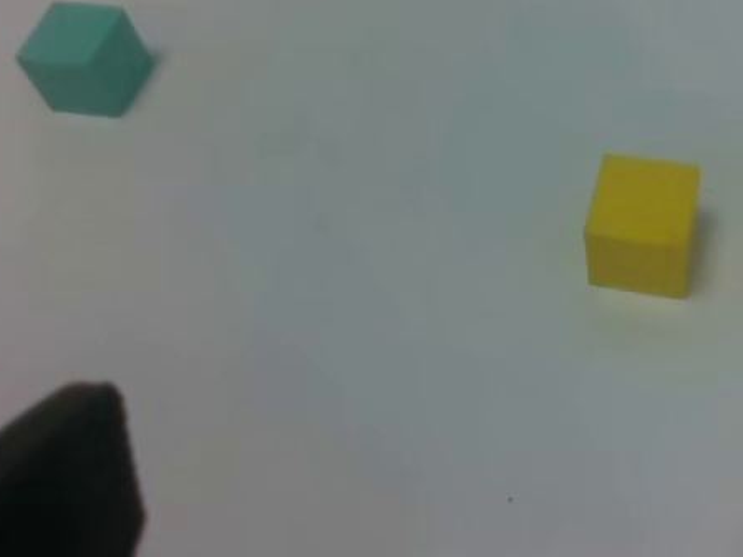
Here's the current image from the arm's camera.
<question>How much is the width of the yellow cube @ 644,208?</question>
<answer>Around 4.0 cm</answer>
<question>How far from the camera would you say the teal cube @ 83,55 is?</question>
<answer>Around 47.4 cm</answer>
